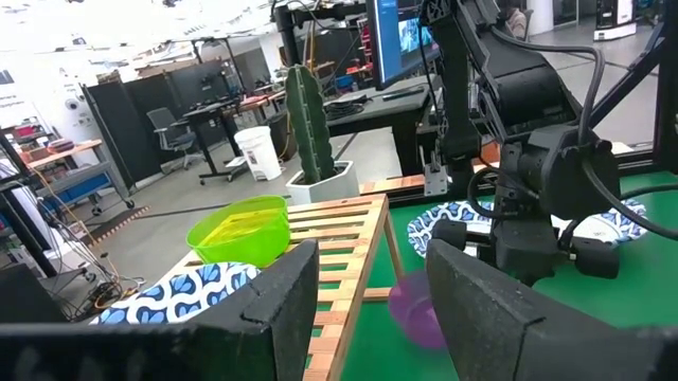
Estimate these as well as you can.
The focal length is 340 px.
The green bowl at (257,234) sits 252 millimeters from the gripper's fingertips.
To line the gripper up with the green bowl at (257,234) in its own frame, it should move 95 millimeters to the left and 99 millimeters down.
